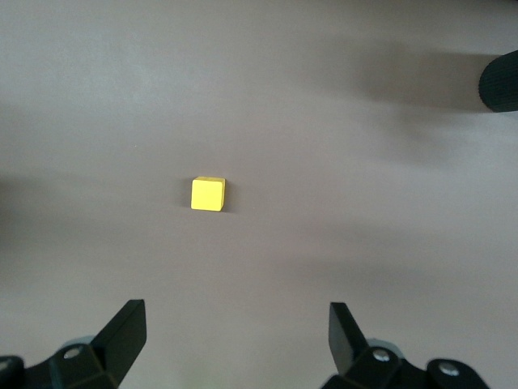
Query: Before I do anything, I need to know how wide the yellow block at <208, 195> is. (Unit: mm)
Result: 54mm
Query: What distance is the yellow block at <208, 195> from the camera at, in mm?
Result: 513mm
